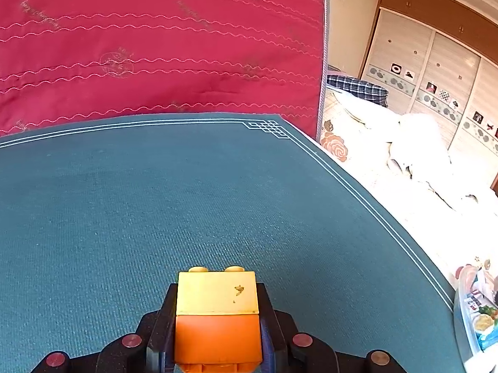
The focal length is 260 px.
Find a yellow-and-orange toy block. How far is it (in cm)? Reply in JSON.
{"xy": [216, 312], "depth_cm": 9.6}
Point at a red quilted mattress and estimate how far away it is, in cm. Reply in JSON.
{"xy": [176, 24], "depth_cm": 41.0}
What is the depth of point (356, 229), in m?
0.289
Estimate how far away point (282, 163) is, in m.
0.361
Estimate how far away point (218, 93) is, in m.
0.534
